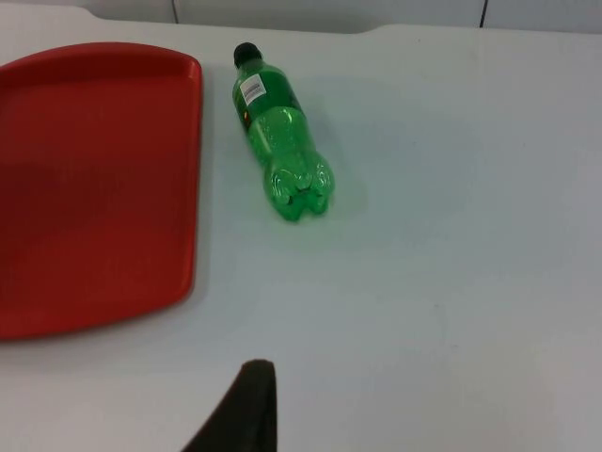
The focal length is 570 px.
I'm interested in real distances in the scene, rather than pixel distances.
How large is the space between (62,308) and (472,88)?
472 millimetres

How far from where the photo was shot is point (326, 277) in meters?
0.475

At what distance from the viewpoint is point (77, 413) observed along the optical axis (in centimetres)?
40.7

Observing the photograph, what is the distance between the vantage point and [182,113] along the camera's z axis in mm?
623

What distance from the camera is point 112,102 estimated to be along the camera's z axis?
2.104ft

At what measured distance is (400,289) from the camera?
1.523 feet

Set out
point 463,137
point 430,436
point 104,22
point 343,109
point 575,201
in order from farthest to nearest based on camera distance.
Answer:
point 104,22 → point 343,109 → point 463,137 → point 575,201 → point 430,436

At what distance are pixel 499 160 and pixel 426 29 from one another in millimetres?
246

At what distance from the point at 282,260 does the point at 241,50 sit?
0.873 feet

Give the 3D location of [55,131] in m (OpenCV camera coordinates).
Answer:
(-0.258, -0.118, 0.612)

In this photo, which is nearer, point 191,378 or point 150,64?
point 191,378

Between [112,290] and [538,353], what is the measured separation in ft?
1.100

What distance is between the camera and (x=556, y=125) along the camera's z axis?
1.927ft

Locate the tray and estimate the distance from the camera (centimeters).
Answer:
[89, 180], 56.0 centimeters

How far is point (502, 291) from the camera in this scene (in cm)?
46.0

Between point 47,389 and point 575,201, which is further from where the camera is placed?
point 575,201

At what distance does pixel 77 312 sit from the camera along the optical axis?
45.9 centimetres

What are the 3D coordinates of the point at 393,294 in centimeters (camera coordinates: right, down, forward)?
(7.5, 4.2, 46.2)
